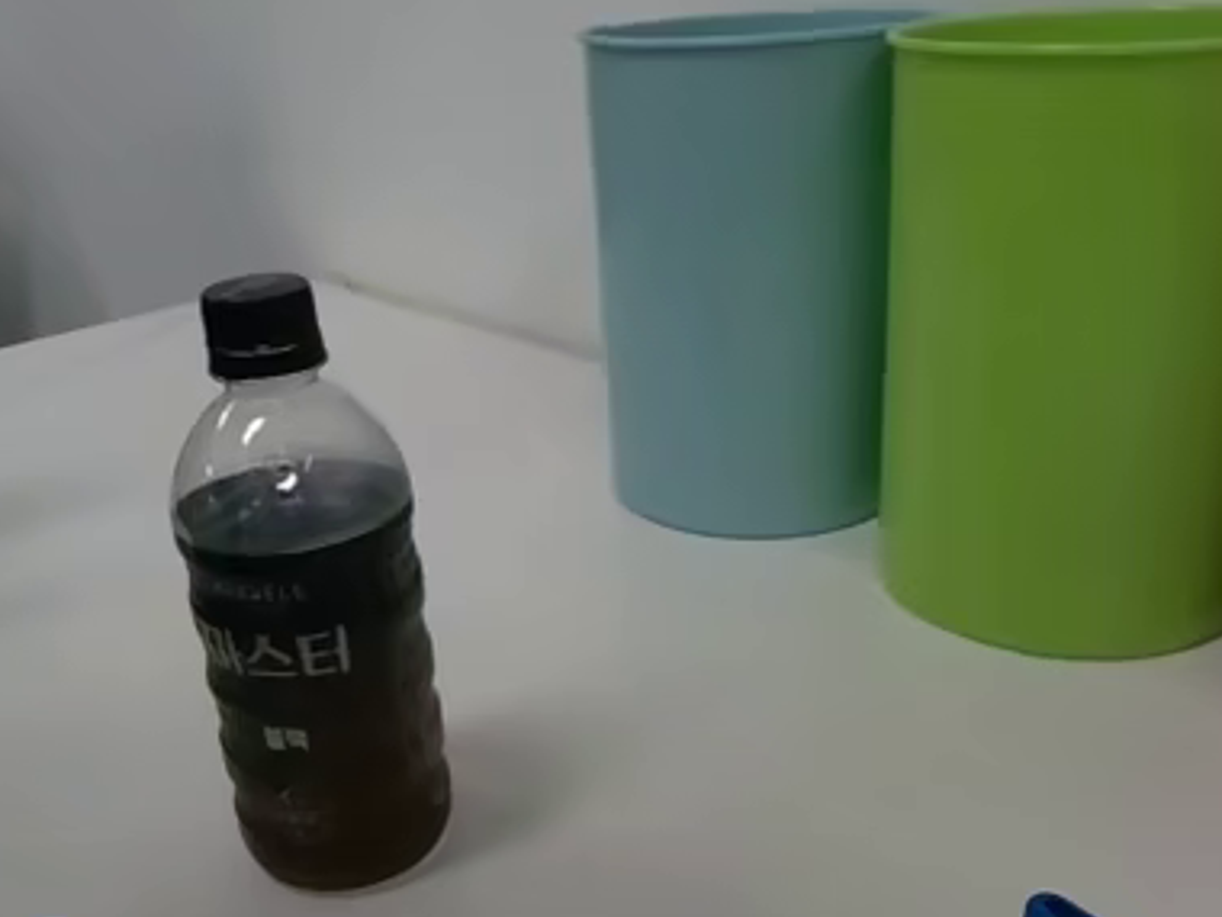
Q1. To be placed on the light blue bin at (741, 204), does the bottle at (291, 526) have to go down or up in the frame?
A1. Up.

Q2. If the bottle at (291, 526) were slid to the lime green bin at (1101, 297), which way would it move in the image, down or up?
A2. Up.

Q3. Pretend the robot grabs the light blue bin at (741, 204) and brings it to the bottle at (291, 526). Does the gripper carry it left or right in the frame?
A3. Left.

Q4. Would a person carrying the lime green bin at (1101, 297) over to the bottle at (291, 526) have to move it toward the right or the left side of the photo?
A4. Left.

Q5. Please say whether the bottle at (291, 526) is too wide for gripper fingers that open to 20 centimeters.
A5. No.

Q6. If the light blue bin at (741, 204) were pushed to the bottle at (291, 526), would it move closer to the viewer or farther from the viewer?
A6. Closer.

